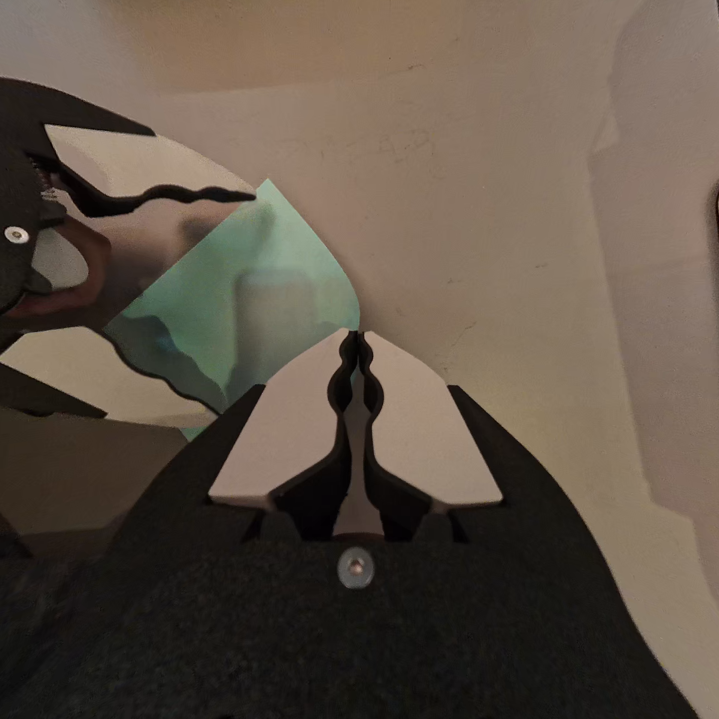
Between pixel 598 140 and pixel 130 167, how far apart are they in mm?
262

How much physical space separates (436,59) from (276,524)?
27.5 centimetres

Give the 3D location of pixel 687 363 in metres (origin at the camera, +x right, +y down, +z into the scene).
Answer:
(0.196, 0.003, 0.181)

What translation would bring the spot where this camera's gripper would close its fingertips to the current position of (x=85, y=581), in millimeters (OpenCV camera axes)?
(-168, 147, 43)

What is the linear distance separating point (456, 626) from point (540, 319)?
0.611ft

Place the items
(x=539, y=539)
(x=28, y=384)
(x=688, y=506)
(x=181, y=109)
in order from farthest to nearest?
(x=181, y=109), (x=688, y=506), (x=28, y=384), (x=539, y=539)

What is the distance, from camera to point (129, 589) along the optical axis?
4.9cm

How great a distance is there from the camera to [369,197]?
0.198 meters

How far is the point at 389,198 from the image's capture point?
0.197m

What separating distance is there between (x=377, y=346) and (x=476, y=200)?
0.144m

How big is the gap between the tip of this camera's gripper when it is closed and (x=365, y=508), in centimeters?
11.7

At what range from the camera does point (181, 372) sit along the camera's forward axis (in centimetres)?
20.4

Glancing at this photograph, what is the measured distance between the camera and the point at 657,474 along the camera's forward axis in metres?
0.180

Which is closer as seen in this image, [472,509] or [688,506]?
[472,509]

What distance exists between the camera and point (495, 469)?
70 mm

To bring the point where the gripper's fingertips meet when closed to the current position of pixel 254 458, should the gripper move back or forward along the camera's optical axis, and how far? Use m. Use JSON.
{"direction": "back", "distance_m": 0.072}

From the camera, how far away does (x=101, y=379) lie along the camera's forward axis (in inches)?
5.18

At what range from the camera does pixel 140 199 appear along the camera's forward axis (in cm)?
14.1

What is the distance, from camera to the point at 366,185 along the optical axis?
0.199 m

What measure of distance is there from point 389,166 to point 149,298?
185 mm

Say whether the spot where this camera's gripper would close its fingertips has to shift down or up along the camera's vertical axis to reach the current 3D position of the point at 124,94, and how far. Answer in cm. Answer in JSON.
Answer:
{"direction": "up", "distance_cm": 17.5}

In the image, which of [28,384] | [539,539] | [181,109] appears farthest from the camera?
[181,109]

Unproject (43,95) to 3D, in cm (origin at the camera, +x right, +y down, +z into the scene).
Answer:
(-12.2, -10.2, 11.6)

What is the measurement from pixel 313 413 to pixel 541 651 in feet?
0.202

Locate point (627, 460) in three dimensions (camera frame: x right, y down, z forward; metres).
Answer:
(0.161, 0.061, 0.181)

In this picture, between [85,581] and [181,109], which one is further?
[181,109]

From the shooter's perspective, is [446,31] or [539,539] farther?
[446,31]
